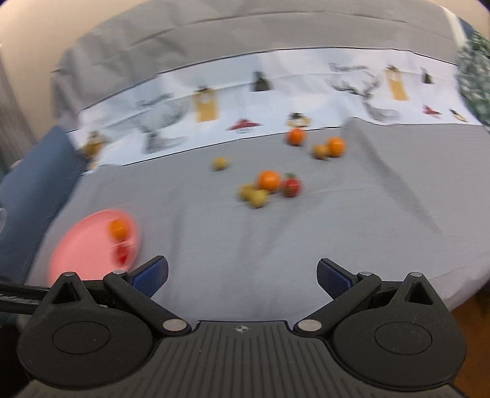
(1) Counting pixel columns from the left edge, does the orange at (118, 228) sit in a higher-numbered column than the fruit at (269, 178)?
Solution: No
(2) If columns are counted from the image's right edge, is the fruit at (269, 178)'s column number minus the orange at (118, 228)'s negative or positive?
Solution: Negative
